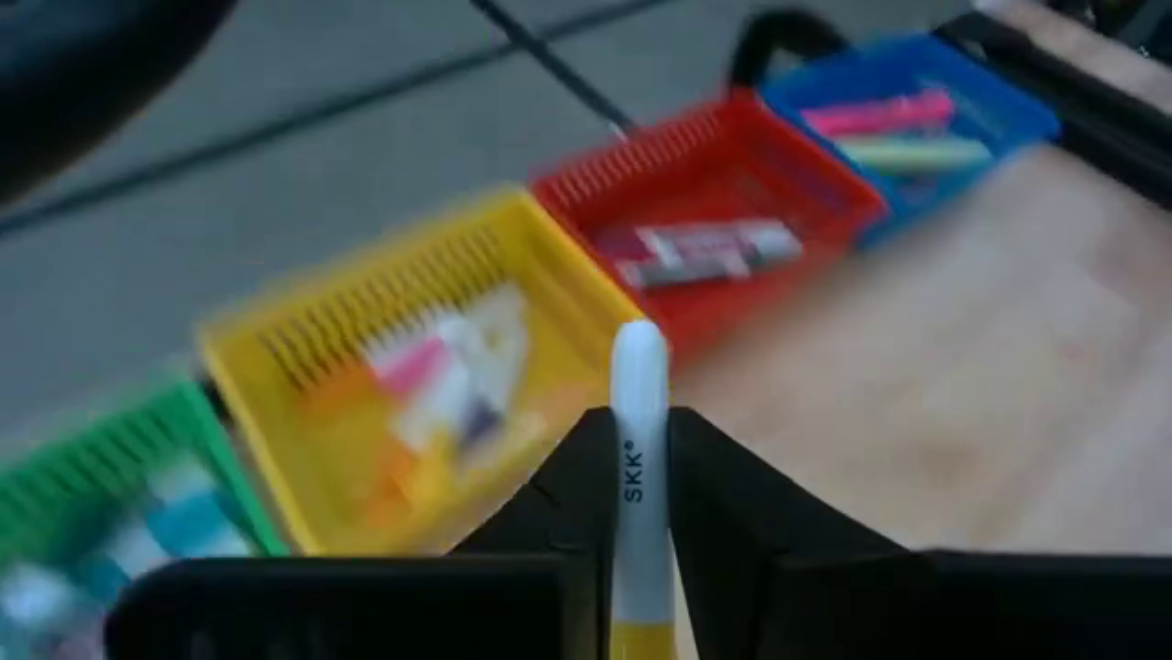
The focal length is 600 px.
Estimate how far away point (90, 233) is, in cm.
139.6
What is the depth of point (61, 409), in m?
1.146
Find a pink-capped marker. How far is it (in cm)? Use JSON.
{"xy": [901, 112], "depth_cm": 38.1}
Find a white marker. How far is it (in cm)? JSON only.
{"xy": [641, 587], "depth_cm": 9.2}
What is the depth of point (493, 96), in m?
1.808
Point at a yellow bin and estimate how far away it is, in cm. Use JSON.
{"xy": [282, 345], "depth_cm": 25.5}
